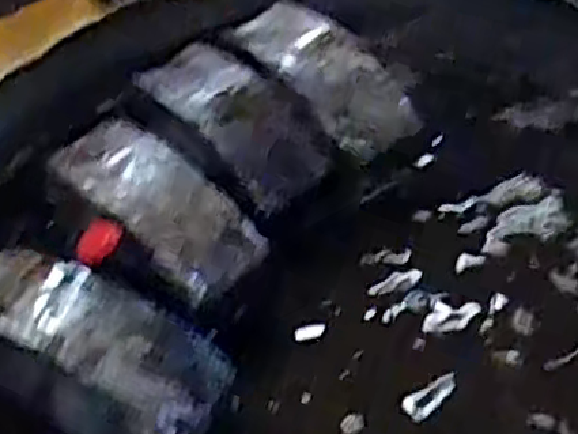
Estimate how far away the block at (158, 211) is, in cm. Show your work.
Opposite edges: (85, 134), (240, 278)
Real span ~ 13.4 cm
Span in the image = sqrt((240 - 85)**2 + (278 - 134)**2) = 212 px
Focal length ~ 900 px
Distance = focal length * real span / span in the image = 900 * 13.4 / 212 = 56.9 cm
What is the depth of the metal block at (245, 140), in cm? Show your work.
Opposite edges: (177, 53), (313, 190)
Real span ~ 13.1 cm
Span in the image = sqrt((313 - 177)**2 + (190 - 53)**2) = 193 px
Distance = focal length * real span / span in the image = 900 * 13.1 / 193 = 61.1 cm
